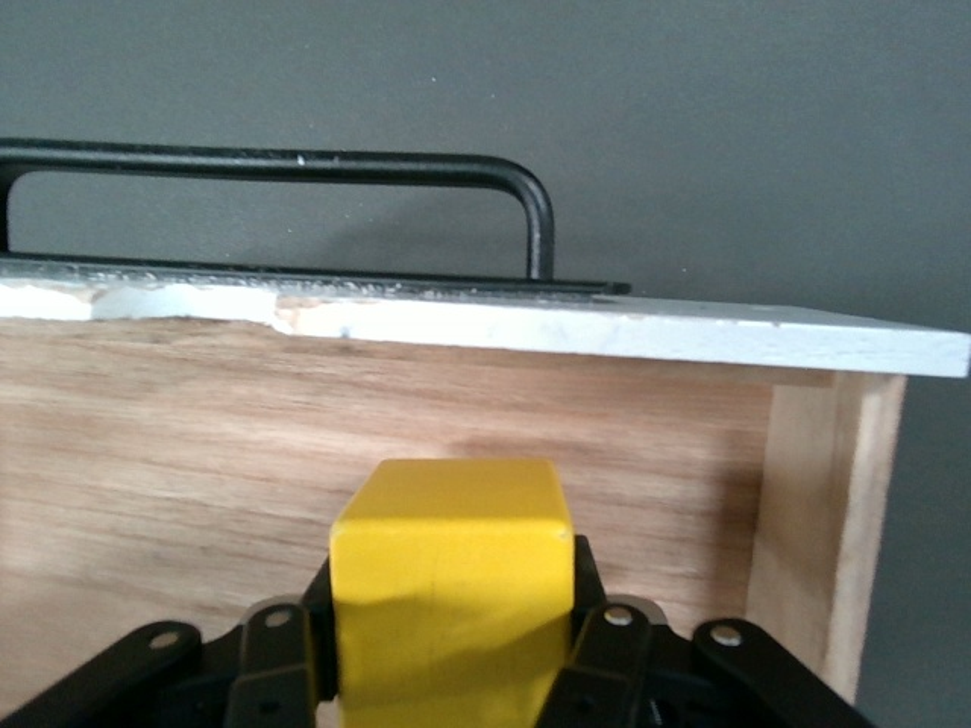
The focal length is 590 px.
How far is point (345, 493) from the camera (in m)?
0.20
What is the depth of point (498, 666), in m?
0.12
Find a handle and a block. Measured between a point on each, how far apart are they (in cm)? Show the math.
Handle: pixel (278, 170), depth ≈ 15.1 cm
Block: pixel (452, 549), depth ≈ 11.7 cm
Difference in the image plane ≈ 9.9 cm
Depth difference = 15.1 - 11.7 = 3.4 cm
Straight-line distance = √(difference in the image plane² + depth difference²) = √(9.9² + 3.4²) = 10.5 cm
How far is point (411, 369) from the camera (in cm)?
18.9
